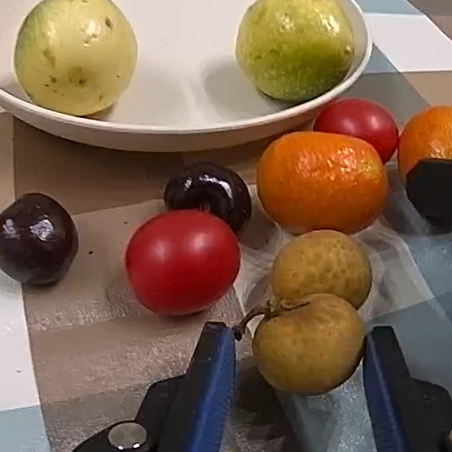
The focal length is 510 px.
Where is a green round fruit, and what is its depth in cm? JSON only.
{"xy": [295, 43], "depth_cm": 21.8}
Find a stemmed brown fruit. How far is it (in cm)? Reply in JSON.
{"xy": [307, 342], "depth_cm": 12.8}
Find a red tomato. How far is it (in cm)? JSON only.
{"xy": [183, 262], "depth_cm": 15.2}
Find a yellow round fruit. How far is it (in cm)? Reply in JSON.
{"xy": [75, 51], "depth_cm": 18.2}
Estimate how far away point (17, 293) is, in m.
0.159
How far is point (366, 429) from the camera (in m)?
0.155
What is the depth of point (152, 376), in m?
0.152
